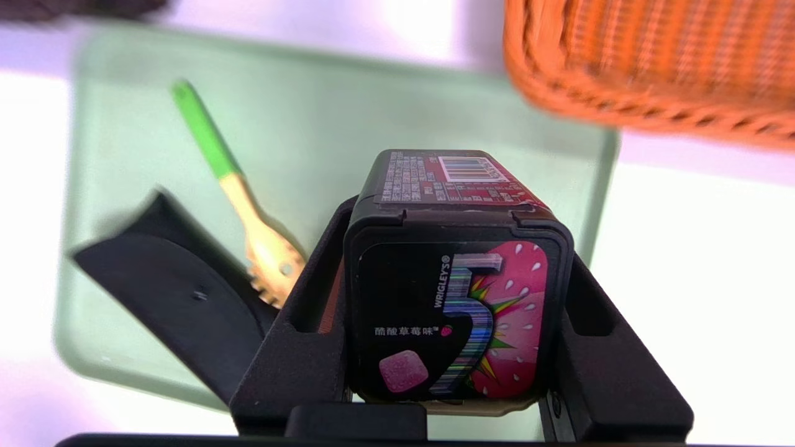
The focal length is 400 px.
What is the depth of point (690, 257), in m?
0.263
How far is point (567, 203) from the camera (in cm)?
26.5
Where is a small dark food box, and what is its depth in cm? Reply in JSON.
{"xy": [459, 246], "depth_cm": 6.9}
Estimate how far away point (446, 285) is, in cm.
7.2
